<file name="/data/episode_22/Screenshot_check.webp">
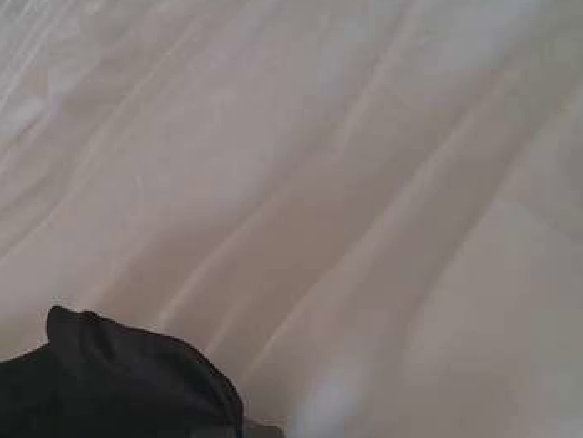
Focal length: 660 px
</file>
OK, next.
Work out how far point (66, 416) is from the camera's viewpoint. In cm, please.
26.7 cm.

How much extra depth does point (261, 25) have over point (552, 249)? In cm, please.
21.7 cm.

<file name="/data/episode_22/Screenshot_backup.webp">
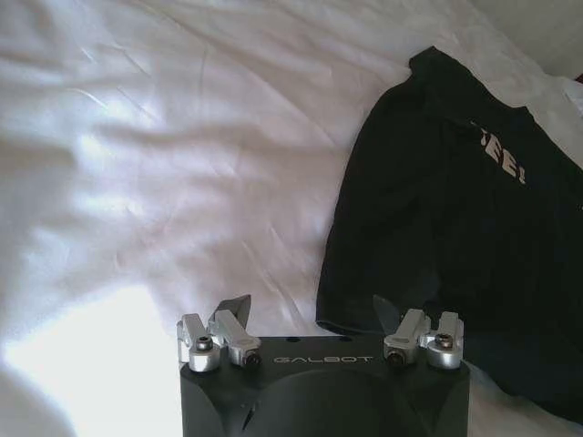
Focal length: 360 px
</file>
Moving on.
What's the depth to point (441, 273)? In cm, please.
33.5 cm.

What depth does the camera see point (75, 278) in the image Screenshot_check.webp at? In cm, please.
34.7 cm.

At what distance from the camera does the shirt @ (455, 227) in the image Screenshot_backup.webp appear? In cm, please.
39.2 cm.

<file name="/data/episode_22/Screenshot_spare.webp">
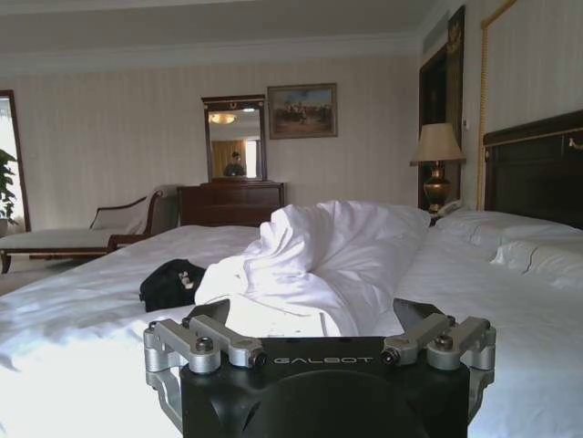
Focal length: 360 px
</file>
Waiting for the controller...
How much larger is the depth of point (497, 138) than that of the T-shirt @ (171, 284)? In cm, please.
129.3 cm.

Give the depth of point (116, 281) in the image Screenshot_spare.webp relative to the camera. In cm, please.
109.2 cm.

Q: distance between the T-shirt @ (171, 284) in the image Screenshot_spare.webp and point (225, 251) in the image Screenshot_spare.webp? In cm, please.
60.2 cm.

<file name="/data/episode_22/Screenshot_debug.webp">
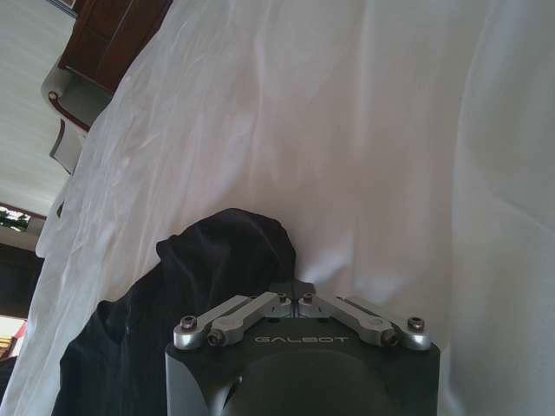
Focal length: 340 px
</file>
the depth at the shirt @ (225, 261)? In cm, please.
26.3 cm.

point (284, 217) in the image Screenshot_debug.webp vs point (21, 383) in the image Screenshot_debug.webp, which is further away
Point (21, 383) in the image Screenshot_debug.webp.

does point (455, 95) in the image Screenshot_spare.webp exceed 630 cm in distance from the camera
Nope.

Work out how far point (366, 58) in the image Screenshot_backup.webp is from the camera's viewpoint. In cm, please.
51.0 cm.

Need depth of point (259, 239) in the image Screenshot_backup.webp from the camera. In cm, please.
25.1 cm.

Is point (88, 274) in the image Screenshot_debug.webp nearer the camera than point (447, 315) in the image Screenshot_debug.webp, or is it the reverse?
Point (447, 315) in the image Screenshot_debug.webp.

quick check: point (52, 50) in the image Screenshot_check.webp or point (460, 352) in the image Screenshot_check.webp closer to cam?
Point (460, 352) in the image Screenshot_check.webp.

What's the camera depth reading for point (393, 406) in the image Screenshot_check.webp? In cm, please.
20.5 cm.

